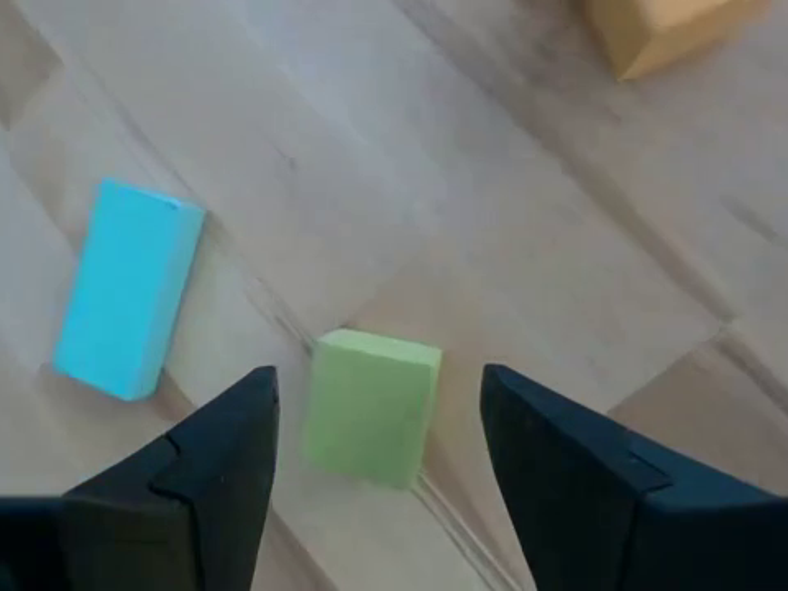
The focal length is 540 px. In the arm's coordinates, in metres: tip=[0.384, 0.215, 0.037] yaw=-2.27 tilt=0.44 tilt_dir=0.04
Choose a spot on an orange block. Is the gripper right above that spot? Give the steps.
Orange block: at (675, 30)
Going straight down, the gripper lands at: (402, 374)
Offset right in the image: about 0.056 m
Offset up in the image: about 0.073 m
Image right, in the arm's axes = (cos(yaw), sin(yaw)) = (cos(-2.27), sin(-2.27)) = (-0.644, -0.765)
Image up, in the arm's axes = (-sin(yaw), cos(yaw)) = (0.765, -0.644)
Move = offset right * image right + offset up * image up = 0.056 * (-0.644, -0.765) + 0.073 * (0.765, -0.644) = (0.020, -0.090) m
Target = tip + move = (0.384, 0.215) + (0.020, -0.090) = (0.404, 0.125) m
Distance to move = sqrt(0.020^2 + (-0.090)^2) = 0.092 m
Lined up (within 0.02 m)? 0.092 >= 0.02, so no
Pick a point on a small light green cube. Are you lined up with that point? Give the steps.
Small light green cube: at (371, 404)
Going straight down, the gripper lands at: (402, 374)
Offset right in the image: about -0.008 m
Offset up in the image: about -0.008 m
Image right, in the arm's axes = (cos(yaw), sin(yaw)) = (cos(-2.27), sin(-2.27)) = (-0.644, -0.765)
Image up, in the arm's axes = (-sin(yaw), cos(yaw)) = (0.765, -0.644)
Move = offset right * image right + offset up * image up = -0.008 * (-0.644, -0.765) + (-0.008) * (0.765, -0.644) = (-0.001, 0.011) m
Target = tip + move = (0.384, 0.215) + (-0.001, 0.011) = (0.383, 0.226) m
Distance to move = sqrt((-0.001)^2 + 0.011^2) = 0.011 m
Lined up (within 0.02 m)? 0.011 < 0.02, so yes
